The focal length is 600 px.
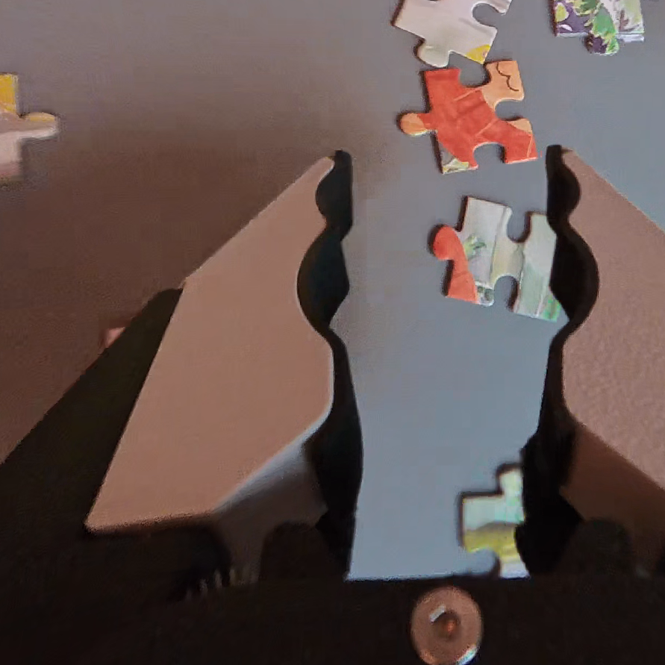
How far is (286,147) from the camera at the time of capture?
18.1 centimetres

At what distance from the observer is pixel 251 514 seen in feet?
0.239

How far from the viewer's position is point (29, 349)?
188 mm

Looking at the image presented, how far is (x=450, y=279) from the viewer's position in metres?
0.177

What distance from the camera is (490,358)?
0.579ft

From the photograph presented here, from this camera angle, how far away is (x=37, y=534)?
0.074m

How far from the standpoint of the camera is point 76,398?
8.6cm

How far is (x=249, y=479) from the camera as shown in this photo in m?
0.073
